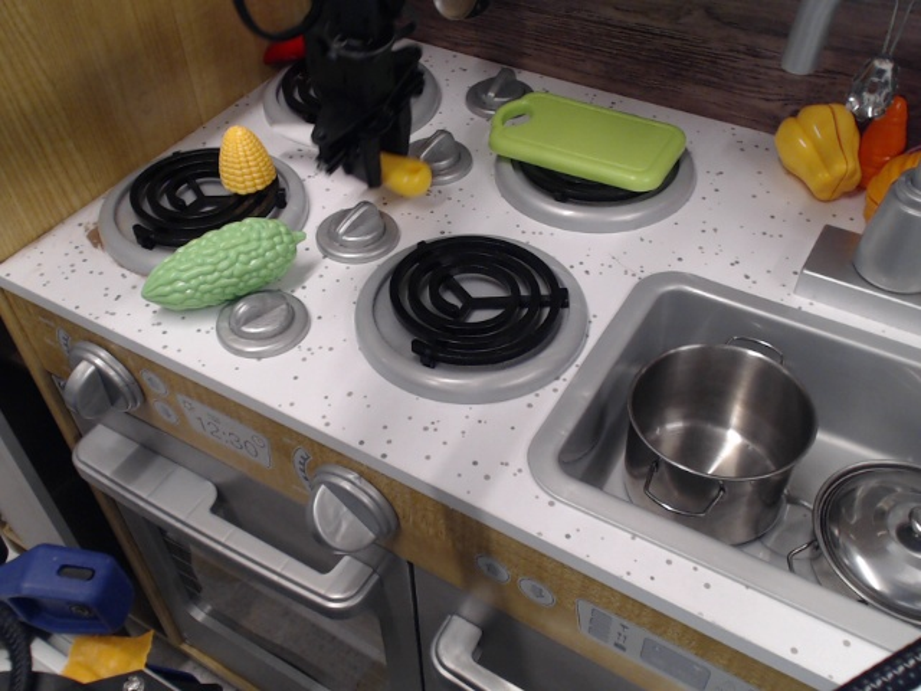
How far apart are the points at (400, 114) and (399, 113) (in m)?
0.001
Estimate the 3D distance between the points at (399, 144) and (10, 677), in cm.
41.1
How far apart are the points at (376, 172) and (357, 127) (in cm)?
3.9
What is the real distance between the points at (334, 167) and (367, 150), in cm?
2.4
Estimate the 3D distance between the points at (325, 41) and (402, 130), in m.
0.09
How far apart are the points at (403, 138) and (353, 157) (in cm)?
4.6
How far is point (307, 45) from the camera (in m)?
0.51
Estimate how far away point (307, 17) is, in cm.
50.3
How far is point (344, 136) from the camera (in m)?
0.54
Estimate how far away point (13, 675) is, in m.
0.26
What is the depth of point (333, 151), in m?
0.53
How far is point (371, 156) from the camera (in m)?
0.55
